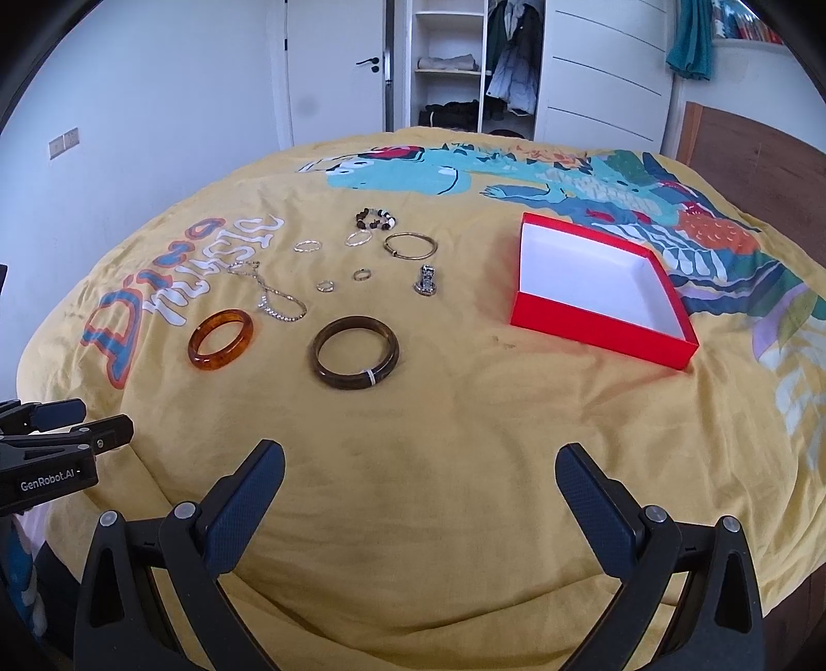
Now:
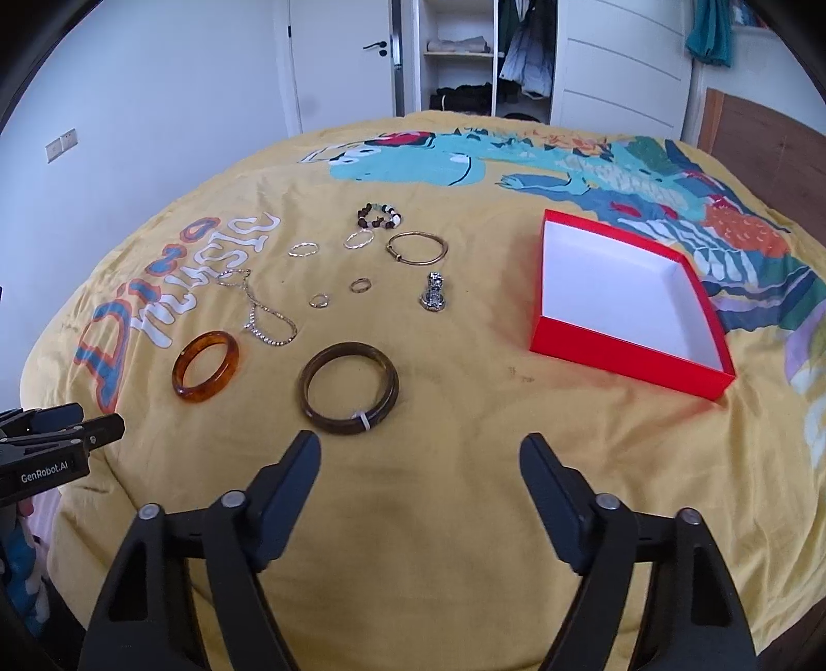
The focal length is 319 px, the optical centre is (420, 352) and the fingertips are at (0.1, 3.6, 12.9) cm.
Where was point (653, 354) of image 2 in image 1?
[621, 324]
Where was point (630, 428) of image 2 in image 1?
[602, 387]
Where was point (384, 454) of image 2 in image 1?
[388, 403]
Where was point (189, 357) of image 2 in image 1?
[204, 332]
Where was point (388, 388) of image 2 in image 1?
[390, 352]
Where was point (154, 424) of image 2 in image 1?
[169, 389]
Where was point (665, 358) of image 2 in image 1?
[632, 328]
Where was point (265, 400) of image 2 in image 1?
[280, 364]
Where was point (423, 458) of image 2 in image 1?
[422, 405]
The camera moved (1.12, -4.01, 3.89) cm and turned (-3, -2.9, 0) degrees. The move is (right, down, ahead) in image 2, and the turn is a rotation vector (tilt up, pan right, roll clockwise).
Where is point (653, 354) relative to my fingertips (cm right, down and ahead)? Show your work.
In image 1: (621, 324)
Lens distortion: too large to triangulate
Depth by eye ~ 19.7 cm
Right of the camera ~ 17.9 cm
Down from the camera ~ 0.2 cm
From the fingertips = (right, down, depth) - fingertips = (17.9, 0.2, 19.7) - (0.1, 3.6, 12.9) = (17.8, -3.4, 6.8) cm
If I closed now, would that point be between the fingertips? no
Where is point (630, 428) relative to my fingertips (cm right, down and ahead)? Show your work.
In image 1: (602, 387)
Lens distortion: too large to triangulate
Depth by eye ~ 19.6 cm
Right of the camera ~ 15.7 cm
Down from the camera ~ 5.7 cm
From the fingertips = (right, down, depth) - fingertips = (15.7, 5.7, 19.6) - (0.1, 3.6, 12.9) = (15.6, 2.1, 6.7) cm
If I closed now, would that point be between the fingertips? no
